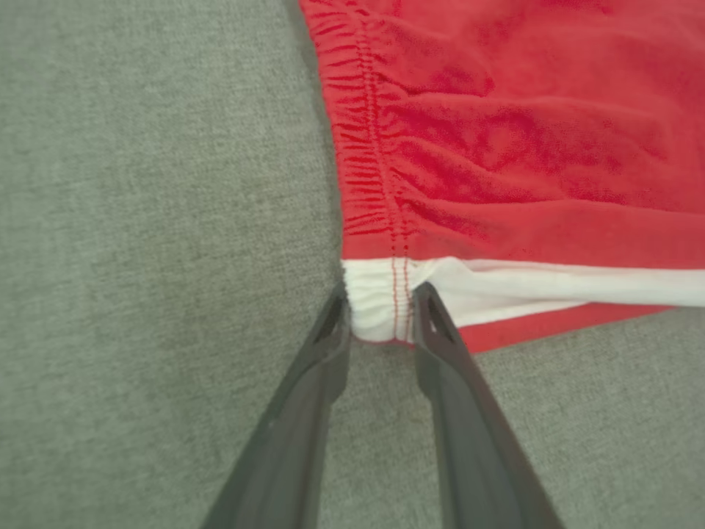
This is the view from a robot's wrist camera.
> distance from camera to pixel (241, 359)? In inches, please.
Pixel (241, 359) lies at roughly 3.7 in from the camera.
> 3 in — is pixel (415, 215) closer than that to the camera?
Nope
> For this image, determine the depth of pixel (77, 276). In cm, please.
The range from the camera to pixel (77, 276) is 9.3 cm.
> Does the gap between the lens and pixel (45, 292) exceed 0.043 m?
Yep
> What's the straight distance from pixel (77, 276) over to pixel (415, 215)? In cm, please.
Pixel (415, 215) lies at a distance from pixel (77, 276) of about 8.8 cm.
